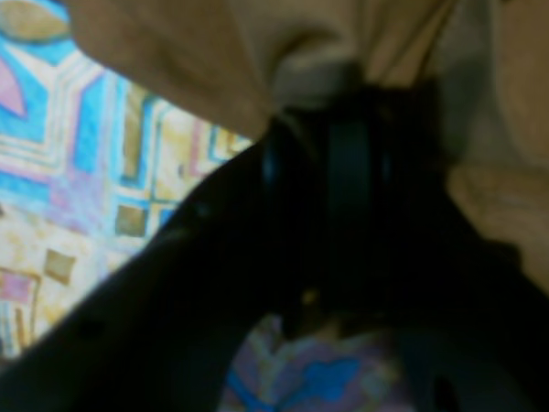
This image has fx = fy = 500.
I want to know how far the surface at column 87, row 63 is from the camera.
4.1 inches
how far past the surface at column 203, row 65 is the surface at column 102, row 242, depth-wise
1.0 inches
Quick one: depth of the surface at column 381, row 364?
4.8 inches
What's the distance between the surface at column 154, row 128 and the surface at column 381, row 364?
3.0 inches
